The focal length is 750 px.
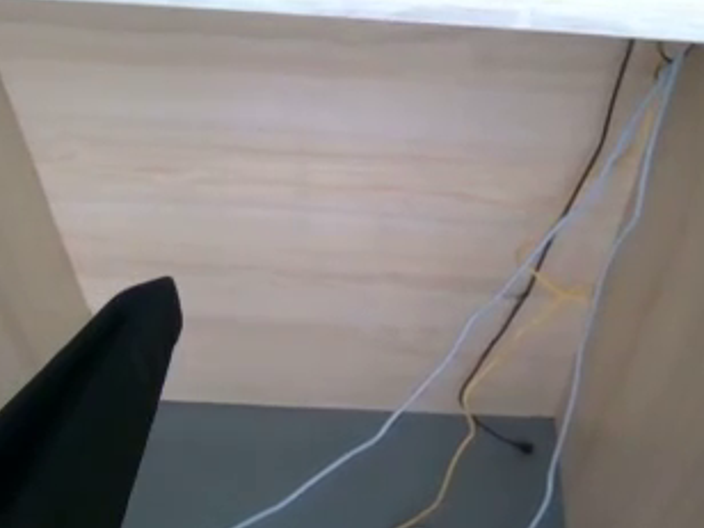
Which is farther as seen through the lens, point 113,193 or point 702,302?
point 113,193

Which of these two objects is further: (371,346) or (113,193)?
(371,346)

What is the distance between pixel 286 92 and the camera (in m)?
0.897

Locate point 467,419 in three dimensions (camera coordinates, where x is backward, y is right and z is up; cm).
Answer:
(-126.3, 19.6, -26.3)

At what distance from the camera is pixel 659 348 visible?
79.9 centimetres

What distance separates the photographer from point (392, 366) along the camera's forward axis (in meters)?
1.203

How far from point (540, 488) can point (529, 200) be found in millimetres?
491

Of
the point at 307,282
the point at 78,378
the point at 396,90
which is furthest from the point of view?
the point at 307,282

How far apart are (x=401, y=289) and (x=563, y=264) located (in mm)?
229

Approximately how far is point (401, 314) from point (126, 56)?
0.498 m

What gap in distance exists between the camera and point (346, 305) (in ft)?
3.673

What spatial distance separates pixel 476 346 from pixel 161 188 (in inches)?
19.94

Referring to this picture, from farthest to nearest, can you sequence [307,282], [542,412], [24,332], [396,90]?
[542,412] > [307,282] > [24,332] > [396,90]

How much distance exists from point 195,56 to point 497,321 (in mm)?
545

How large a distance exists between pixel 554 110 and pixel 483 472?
60.3cm

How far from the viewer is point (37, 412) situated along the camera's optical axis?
98mm

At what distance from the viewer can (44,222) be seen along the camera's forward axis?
102.9 centimetres

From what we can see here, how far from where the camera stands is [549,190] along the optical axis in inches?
37.32

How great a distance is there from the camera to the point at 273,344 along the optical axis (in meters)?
1.195

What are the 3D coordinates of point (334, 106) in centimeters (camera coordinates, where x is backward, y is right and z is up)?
(-90.4, -1.7, 18.0)

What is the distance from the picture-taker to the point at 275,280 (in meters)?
1.100

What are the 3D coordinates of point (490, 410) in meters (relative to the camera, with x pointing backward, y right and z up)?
(-1.255, 0.233, -0.246)

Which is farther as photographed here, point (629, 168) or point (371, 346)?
point (371, 346)
